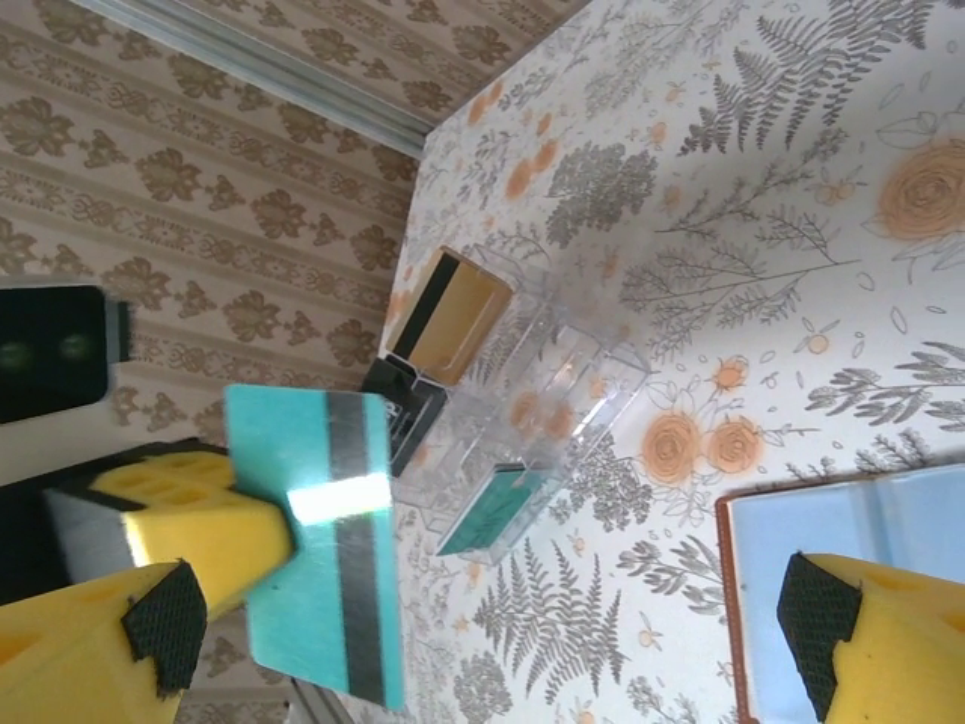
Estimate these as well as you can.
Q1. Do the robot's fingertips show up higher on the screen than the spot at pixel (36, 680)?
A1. Yes.

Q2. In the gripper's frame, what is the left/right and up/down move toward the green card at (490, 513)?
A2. Move 0.4 cm to the right and 20.1 cm down.

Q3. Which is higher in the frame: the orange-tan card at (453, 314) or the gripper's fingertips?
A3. The orange-tan card at (453, 314) is higher in the frame.

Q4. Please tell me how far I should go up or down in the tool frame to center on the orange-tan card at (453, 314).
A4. Go 6.5 cm down.

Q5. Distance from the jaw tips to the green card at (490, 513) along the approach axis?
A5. 26.2 cm from the fingertips.

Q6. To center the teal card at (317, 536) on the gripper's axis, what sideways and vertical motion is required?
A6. To center the teal card at (317, 536) on the tool axis, the gripper moves 4.5 cm to the left and 3.5 cm down.

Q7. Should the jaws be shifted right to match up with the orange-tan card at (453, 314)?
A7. no

